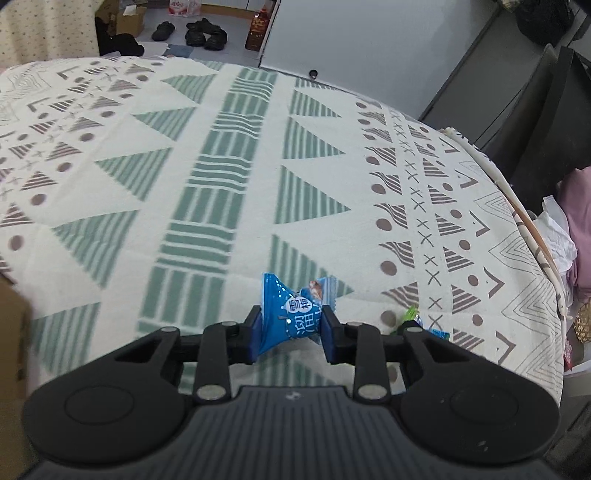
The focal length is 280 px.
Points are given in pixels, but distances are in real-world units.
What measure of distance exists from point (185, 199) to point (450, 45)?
1432mm

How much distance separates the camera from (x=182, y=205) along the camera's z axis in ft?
0.682

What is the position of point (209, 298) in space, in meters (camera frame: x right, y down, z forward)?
(-0.055, 0.035, 0.176)

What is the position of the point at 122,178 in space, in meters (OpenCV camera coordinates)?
(-0.149, -0.060, 0.203)

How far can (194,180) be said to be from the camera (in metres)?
0.223

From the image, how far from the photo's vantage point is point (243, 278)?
191mm

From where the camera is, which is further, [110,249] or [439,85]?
[439,85]

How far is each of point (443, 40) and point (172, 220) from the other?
1427mm

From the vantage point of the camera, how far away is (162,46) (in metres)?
1.132

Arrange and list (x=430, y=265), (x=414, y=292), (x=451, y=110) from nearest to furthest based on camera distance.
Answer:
1. (x=414, y=292)
2. (x=430, y=265)
3. (x=451, y=110)

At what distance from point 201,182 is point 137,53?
1404 millimetres

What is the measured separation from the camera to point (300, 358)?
0.174 m

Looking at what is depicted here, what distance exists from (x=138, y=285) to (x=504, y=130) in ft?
2.067

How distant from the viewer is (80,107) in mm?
234

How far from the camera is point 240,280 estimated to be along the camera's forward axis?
0.189 m

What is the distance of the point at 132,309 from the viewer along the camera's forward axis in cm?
15.5

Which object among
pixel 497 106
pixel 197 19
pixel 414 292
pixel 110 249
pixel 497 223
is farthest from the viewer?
pixel 197 19

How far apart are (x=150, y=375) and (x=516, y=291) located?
0.382m

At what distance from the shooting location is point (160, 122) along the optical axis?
0.250 metres

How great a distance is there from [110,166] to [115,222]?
67 mm

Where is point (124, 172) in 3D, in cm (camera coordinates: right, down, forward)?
(-14.9, -6.6, 20.7)

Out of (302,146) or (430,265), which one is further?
(302,146)

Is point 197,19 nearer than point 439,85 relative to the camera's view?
No
